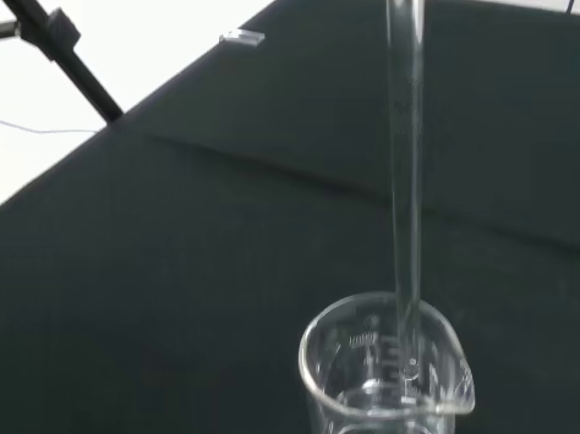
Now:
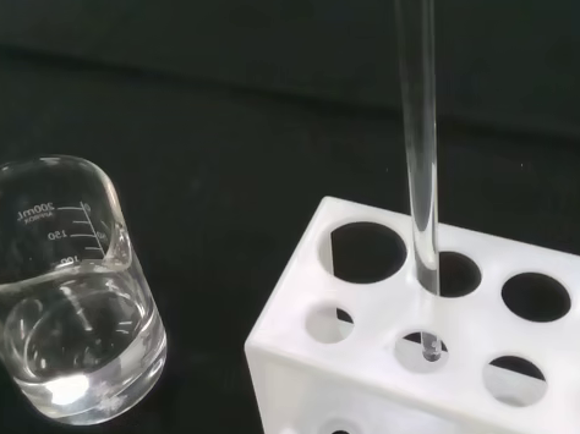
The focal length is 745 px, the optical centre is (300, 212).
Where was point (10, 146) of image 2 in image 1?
[286, 259]
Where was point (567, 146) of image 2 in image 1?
out of view
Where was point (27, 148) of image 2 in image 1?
[301, 263]
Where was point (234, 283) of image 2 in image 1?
[508, 420]
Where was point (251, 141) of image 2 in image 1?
[509, 280]
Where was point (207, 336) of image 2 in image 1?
out of view
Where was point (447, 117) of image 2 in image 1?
out of view
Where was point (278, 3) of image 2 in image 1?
[521, 147]
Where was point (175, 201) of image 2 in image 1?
hidden
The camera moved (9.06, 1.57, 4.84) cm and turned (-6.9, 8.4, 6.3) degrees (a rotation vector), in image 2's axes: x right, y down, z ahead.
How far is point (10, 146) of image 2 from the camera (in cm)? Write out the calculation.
In image 1: (286, 259)
Lens distortion: small
Corrected for the turn = (286, 259) rotated by (6.9, -8.4, -6.3) degrees = (176, 177)
Disparity in x = 176 - 10 = 166 px
Pixels from centre = 176 - 300 = -124 px
Depth = (focal length * move right - pixels from centre * move ahead) / disparity = (745 * 9.06 - (-124) * 4.84) / 166 = (6749.7 - (-600.16)) / 166 = 7349.86 / 166 = 44.3 cm
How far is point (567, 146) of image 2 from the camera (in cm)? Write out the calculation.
In image 1: out of view, so can't triangulate
Estimated depth ≈ 41.4 cm
